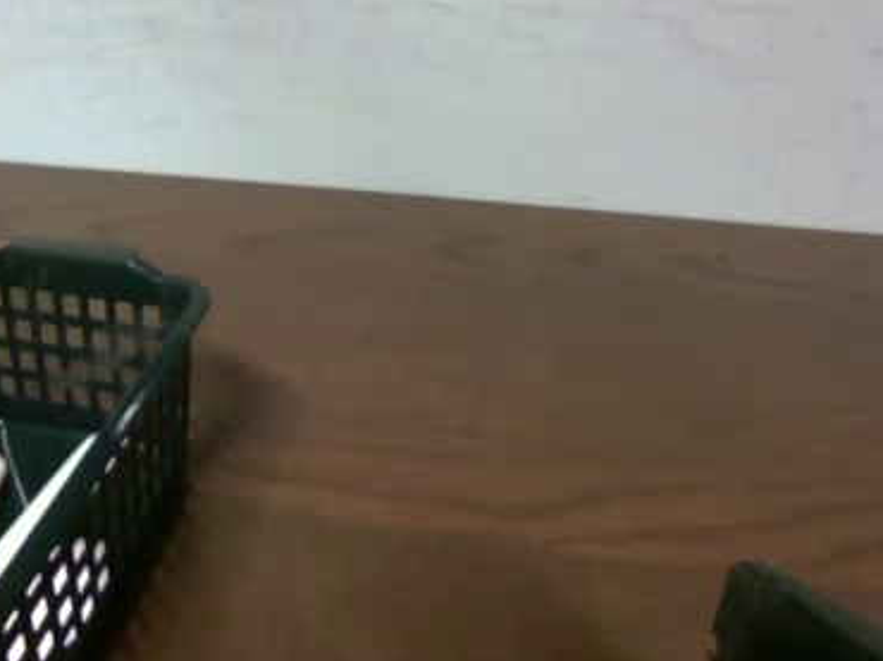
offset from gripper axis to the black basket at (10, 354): left 15.1 cm, down 8.1 cm
